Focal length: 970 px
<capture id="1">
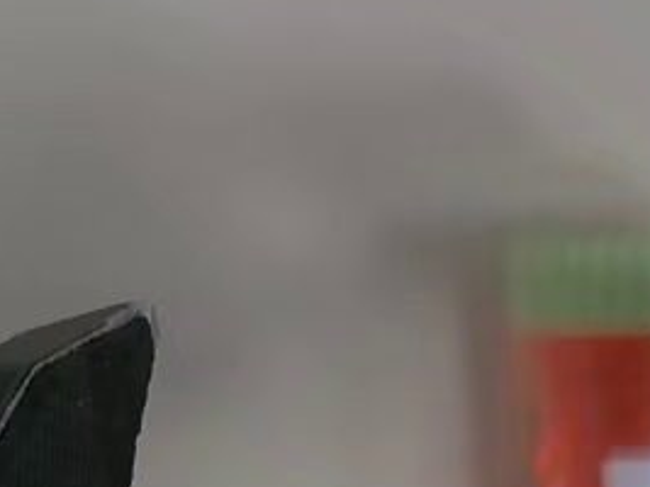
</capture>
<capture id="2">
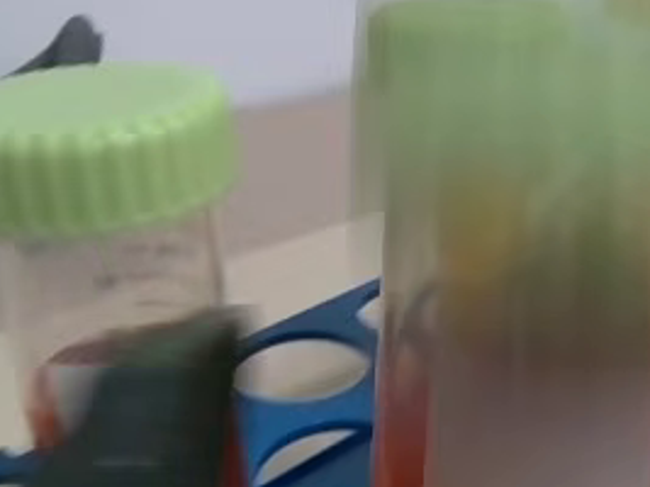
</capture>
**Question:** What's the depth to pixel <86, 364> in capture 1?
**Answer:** approximately 83 mm

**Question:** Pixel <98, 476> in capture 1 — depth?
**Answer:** approximately 84 mm

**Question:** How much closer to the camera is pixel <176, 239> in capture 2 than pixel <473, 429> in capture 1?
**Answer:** 30 mm

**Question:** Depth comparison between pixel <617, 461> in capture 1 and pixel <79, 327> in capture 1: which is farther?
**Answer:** pixel <617, 461> in capture 1

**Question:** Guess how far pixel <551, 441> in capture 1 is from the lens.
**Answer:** approximately 139 mm

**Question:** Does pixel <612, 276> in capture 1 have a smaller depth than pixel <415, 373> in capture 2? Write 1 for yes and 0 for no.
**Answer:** 0

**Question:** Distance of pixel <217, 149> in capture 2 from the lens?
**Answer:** approximately 118 mm

